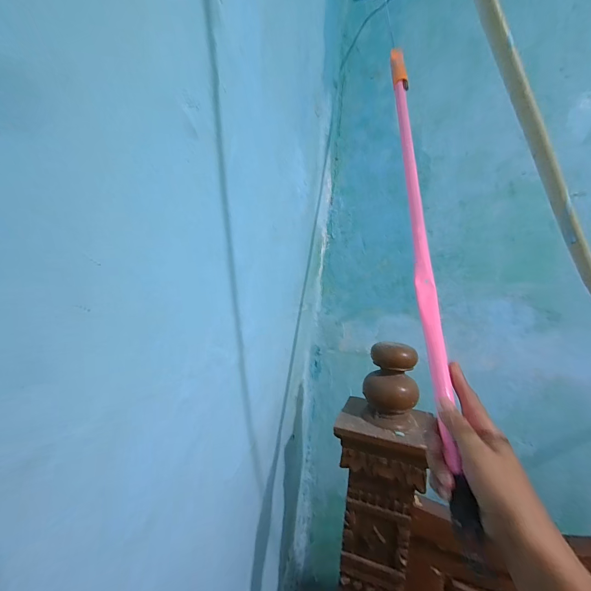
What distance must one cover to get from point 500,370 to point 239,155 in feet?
3.15

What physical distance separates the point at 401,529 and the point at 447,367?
358mm

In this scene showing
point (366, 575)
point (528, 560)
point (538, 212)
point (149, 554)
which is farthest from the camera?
point (538, 212)

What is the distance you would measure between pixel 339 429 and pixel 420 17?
1189mm

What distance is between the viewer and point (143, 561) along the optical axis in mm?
176

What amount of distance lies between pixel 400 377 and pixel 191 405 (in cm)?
43.7

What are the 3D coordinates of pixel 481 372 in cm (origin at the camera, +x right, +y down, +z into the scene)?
(53.8, 22.3, 88.2)

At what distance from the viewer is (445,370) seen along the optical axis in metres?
0.36

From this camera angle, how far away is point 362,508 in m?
0.55

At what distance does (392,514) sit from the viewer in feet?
1.74

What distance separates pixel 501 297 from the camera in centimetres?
87.9

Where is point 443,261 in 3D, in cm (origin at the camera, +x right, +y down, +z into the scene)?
(42.6, -9.7, 87.2)

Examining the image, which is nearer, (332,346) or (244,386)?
(244,386)

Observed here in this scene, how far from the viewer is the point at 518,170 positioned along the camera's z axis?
0.84m

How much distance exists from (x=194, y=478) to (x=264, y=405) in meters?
0.20

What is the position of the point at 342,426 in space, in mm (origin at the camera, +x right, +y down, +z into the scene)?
(82, 231, 536)

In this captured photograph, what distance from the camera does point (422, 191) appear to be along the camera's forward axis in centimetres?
88.2

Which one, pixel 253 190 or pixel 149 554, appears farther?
pixel 253 190

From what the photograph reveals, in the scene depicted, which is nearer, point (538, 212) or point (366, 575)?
point (366, 575)

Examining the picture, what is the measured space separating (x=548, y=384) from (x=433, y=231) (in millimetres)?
538

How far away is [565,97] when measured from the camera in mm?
806

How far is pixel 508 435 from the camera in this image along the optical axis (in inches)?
34.46

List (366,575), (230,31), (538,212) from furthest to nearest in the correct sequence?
1. (538,212)
2. (366,575)
3. (230,31)
